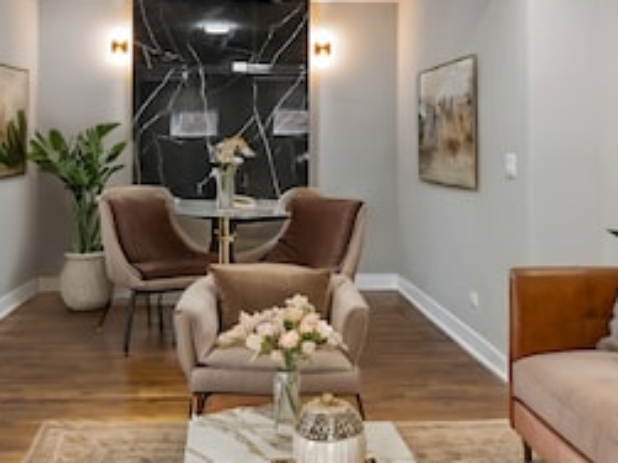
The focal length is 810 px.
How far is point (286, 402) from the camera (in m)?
2.582
